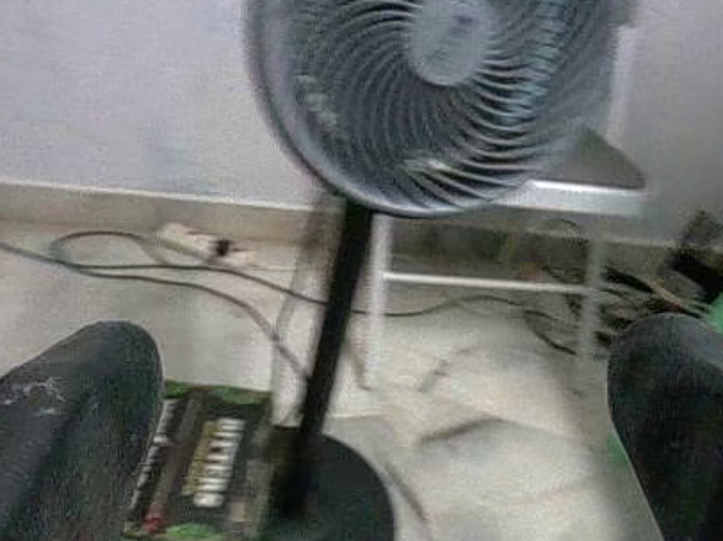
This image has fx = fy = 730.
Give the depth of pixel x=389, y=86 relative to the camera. 50.9 cm
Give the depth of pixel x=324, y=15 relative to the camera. 48.5 cm
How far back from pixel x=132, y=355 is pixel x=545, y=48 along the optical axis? 43.0 cm
